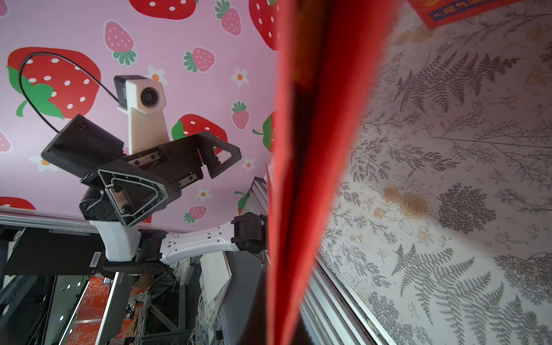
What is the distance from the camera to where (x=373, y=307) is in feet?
1.081

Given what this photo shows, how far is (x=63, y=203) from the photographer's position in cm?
61.2

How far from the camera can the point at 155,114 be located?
0.241 metres

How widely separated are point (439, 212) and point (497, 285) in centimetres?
9.1

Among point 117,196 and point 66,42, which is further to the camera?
point 66,42

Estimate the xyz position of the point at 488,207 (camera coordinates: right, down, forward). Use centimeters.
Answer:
(27.5, 4.5, 24.6)

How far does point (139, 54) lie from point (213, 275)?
784 millimetres

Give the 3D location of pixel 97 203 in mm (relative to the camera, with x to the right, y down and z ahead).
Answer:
(-285, 52, 315)

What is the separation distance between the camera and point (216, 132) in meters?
0.713

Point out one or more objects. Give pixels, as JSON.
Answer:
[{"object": "red paper", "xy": [310, 149]}]

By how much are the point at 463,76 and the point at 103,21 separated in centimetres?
79.9

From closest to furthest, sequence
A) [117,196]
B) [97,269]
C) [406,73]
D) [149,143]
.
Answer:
[117,196]
[149,143]
[406,73]
[97,269]

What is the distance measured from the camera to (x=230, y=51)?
0.636m

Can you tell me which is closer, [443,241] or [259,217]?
[443,241]

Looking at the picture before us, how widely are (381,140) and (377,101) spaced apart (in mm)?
88

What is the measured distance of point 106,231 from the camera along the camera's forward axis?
1.313ft

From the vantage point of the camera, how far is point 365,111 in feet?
1.449

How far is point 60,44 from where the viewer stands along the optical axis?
1.606 feet
